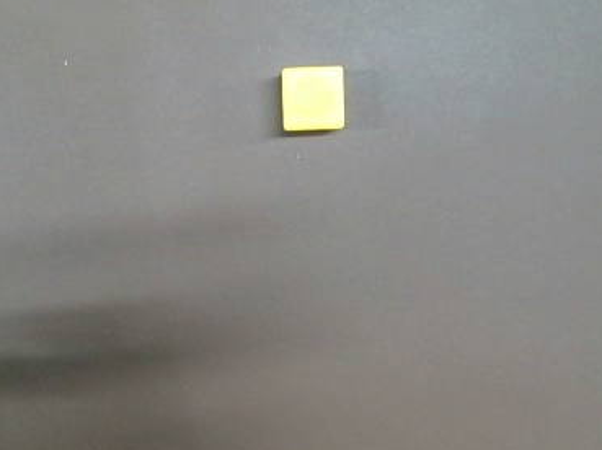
(1) The block at [312, 98] width?
Solution: For the block at [312, 98], the width is 5.3 centimetres.
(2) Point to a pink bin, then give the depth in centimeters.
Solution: I can't answer that: there isn't a pink bin in the photo.
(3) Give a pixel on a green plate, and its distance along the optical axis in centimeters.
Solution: I can't see the green plate here.
